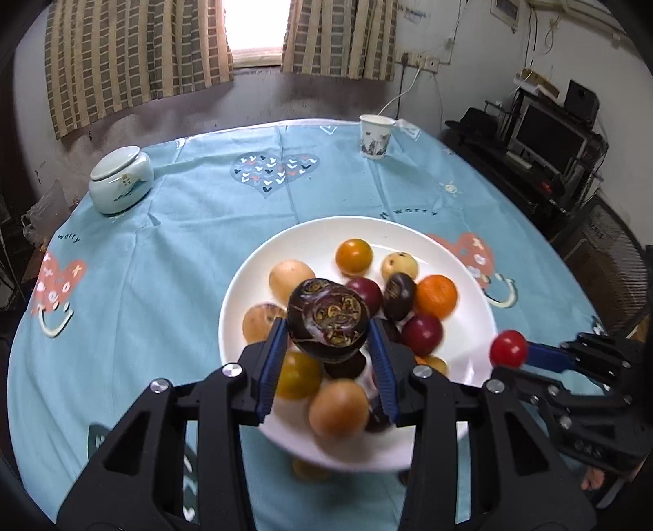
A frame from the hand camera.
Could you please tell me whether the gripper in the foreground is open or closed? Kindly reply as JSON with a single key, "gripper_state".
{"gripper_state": "open"}
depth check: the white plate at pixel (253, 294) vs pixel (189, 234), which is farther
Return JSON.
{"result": "pixel (189, 234)"}
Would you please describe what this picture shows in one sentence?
A black gripper reaches over a white plate of assorted round fruits and a dark, gold-patterned round object, on a table with a light blue cloth that also holds a lidded white jar and a paper cup, with a monitor on a desk in the background.
